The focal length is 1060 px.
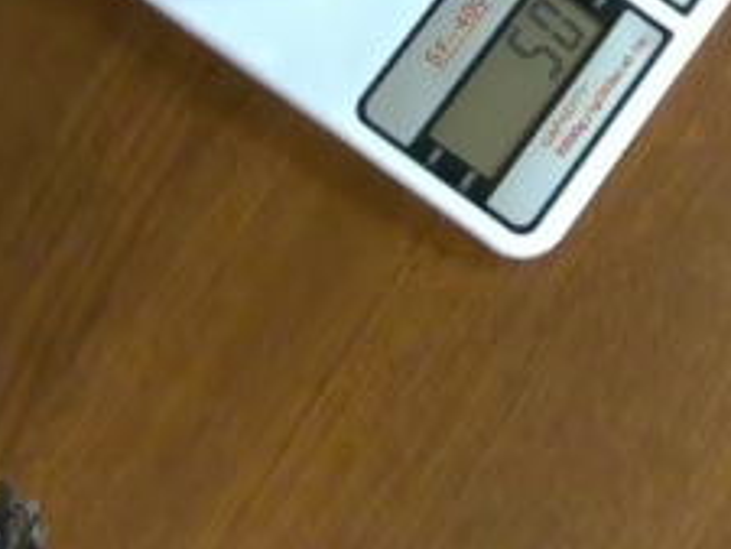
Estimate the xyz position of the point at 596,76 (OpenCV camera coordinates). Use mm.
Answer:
(61, -52, 271)

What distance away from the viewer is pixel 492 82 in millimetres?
272

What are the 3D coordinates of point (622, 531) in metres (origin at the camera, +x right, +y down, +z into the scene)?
(0.068, 0.068, 0.276)

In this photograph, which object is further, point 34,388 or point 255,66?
point 34,388

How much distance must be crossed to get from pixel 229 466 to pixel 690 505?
123mm

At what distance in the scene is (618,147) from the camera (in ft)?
0.885

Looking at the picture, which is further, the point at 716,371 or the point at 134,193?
the point at 134,193

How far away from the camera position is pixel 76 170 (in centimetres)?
30.9

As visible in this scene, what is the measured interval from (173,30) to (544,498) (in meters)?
0.166

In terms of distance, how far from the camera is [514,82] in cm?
27.2

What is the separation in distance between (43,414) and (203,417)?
1.68 inches

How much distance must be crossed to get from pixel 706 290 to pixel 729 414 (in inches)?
1.32

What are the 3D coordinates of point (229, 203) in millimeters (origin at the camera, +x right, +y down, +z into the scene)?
(-36, -20, 301)

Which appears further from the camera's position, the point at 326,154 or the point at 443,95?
the point at 326,154

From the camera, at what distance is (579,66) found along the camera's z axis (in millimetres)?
271

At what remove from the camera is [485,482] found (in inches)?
11.14

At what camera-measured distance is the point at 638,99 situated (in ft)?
0.885

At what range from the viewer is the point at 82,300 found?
30.5cm

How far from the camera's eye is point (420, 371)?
0.288 m

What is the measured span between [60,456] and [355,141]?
116 mm

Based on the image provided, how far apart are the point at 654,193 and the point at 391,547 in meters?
0.118
